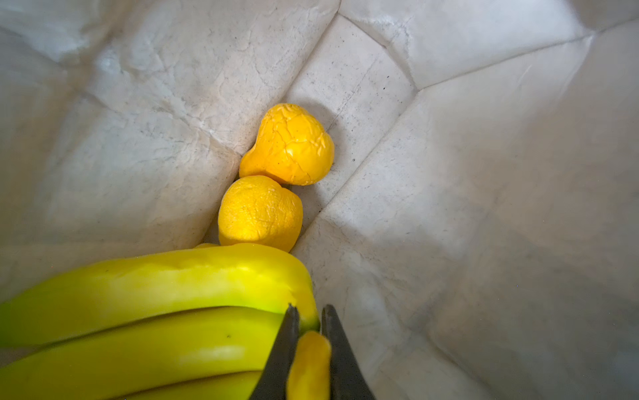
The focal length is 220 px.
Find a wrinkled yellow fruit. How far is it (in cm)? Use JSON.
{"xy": [291, 154], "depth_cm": 15.8}
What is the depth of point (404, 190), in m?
0.191
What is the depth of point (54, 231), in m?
0.102
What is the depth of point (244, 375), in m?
0.102
